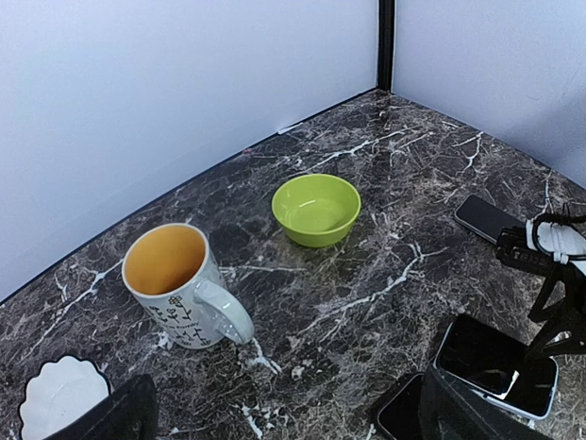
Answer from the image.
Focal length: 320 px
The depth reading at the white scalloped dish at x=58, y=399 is 271mm.
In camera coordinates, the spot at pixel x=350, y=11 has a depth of 627mm.
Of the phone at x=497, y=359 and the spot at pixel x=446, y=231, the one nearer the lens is the phone at x=497, y=359.
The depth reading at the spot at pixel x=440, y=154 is 554mm.
